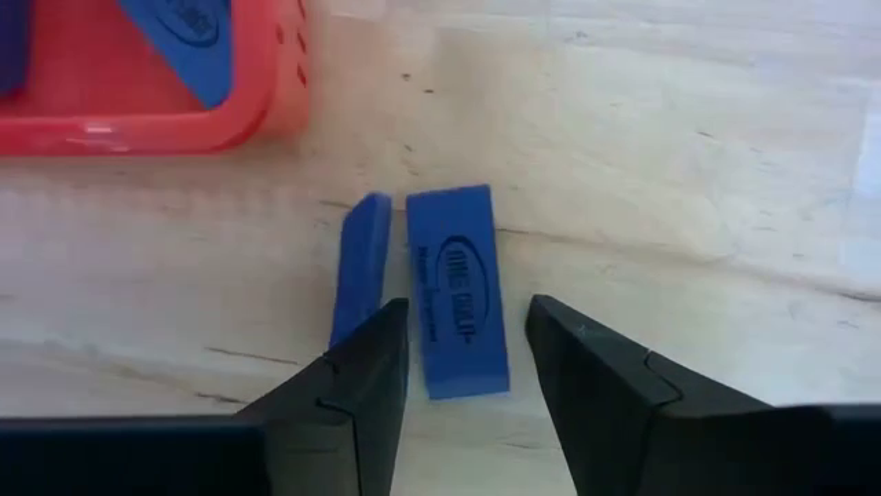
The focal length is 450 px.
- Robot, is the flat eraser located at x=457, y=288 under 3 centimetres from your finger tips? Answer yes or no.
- yes
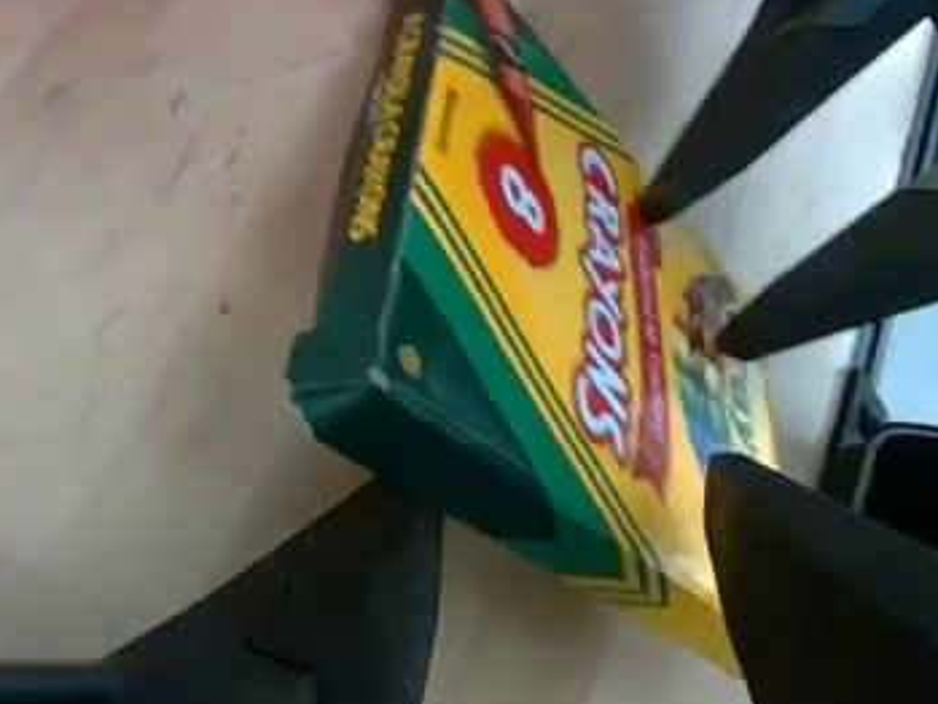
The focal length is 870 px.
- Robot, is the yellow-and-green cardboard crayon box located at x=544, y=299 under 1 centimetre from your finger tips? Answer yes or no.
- no
